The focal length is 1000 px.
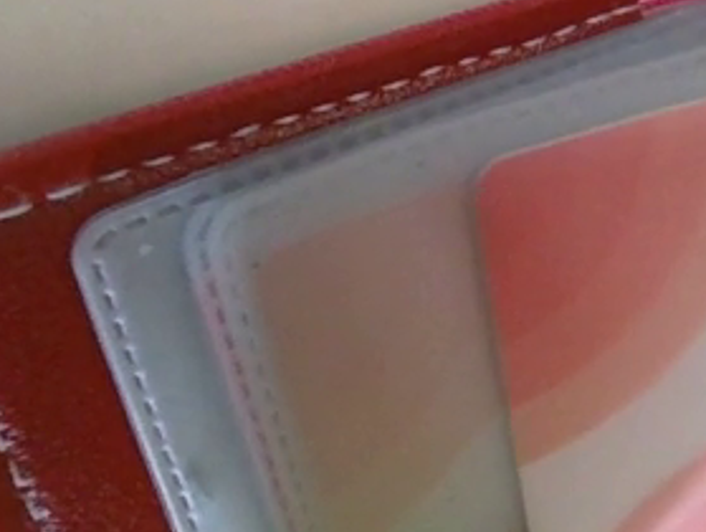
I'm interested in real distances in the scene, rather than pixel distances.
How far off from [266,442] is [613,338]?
0.03 meters

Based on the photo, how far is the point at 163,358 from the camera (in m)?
0.07

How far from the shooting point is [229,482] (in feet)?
0.24

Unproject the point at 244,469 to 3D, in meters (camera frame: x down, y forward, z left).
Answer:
(0.015, 0.073, 0.008)

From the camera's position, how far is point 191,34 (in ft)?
0.22

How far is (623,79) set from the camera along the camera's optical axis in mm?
73

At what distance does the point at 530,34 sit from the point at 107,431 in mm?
42

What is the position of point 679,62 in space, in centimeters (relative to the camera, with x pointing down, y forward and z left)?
(-1.6, 7.5, -2.5)

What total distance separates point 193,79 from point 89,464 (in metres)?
0.03

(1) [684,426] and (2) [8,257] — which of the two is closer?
(2) [8,257]

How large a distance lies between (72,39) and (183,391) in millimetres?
24

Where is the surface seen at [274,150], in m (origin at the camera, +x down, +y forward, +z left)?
(-0.008, 0.069, 0.005)

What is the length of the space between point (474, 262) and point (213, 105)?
0.071 ft

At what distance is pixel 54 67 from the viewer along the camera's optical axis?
0.07m

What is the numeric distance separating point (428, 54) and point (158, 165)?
0.02 m

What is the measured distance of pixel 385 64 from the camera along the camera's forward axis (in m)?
0.07

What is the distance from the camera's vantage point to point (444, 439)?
0.08 meters

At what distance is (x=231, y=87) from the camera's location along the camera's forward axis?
0.228 feet

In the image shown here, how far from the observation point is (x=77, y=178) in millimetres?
66

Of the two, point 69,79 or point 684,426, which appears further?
point 684,426
